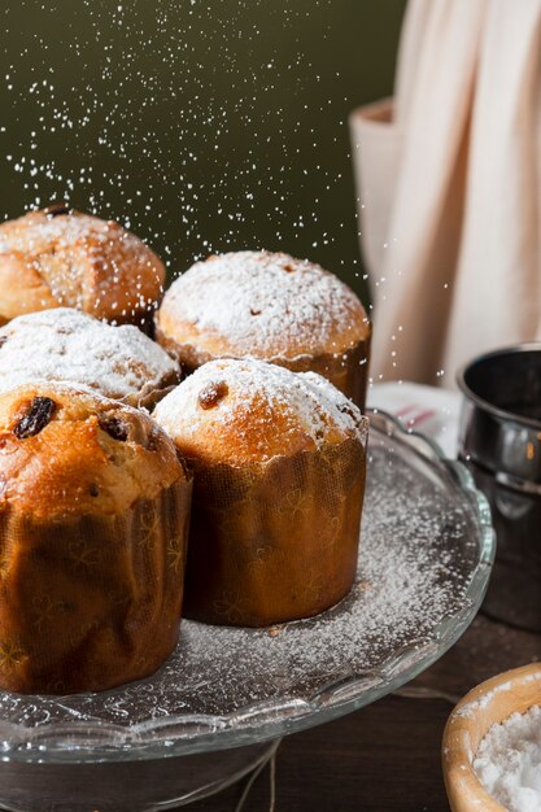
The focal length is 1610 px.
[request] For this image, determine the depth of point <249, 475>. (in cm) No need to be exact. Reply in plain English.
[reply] Around 58 cm.
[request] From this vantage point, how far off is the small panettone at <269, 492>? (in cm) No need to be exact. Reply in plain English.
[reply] I'd estimate 58 cm.
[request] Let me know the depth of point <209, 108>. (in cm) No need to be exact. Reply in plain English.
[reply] Maybe 59 cm.
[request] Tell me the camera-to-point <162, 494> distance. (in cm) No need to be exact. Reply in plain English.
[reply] About 56 cm from the camera.
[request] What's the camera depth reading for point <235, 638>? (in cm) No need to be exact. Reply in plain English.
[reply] It's roughly 59 cm from the lens.
